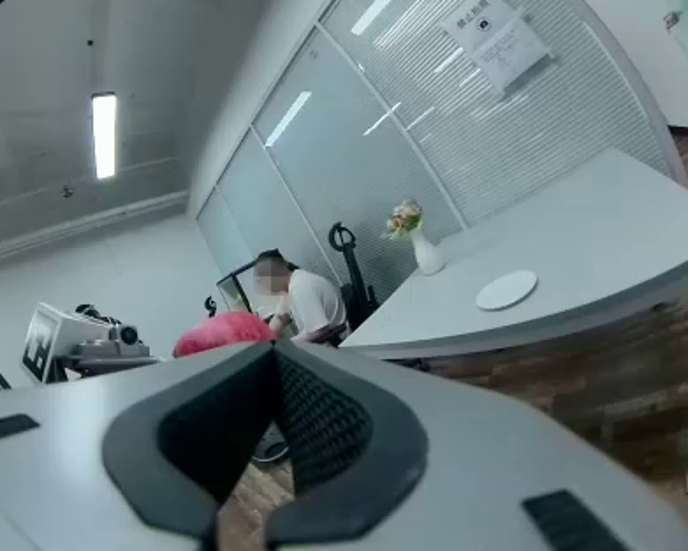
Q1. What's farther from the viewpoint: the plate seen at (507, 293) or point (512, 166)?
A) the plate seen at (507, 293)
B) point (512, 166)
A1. B

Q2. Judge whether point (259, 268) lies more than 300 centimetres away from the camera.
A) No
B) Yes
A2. A

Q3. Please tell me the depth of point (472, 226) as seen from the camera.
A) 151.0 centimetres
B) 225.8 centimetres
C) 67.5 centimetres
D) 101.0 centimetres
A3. A

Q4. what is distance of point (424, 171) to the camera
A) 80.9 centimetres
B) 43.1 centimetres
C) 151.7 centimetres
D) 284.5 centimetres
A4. C

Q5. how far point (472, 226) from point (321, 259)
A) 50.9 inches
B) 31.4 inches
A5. A

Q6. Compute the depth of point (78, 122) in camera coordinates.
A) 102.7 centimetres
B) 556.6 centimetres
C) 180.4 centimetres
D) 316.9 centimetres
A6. C

